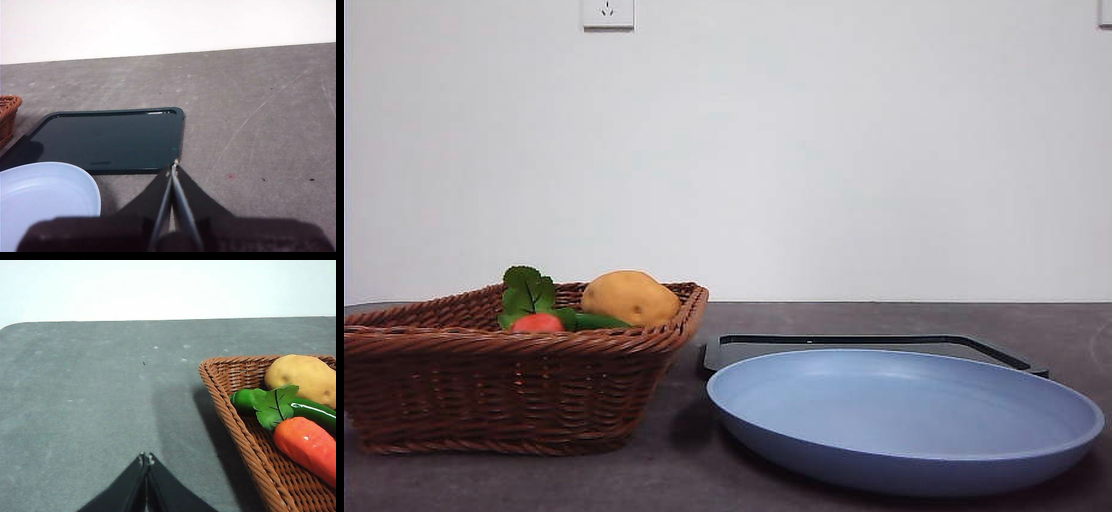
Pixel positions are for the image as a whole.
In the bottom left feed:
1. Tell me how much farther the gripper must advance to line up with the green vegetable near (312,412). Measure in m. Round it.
Around 0.18 meters forward.
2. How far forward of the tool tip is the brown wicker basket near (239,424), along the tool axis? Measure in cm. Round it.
About 11 centimeters, forward only.
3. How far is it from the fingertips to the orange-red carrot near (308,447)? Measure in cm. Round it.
roughly 19 centimeters
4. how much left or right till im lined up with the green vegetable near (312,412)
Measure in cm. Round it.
I'd say 19 centimeters right.
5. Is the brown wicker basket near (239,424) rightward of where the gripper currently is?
Yes
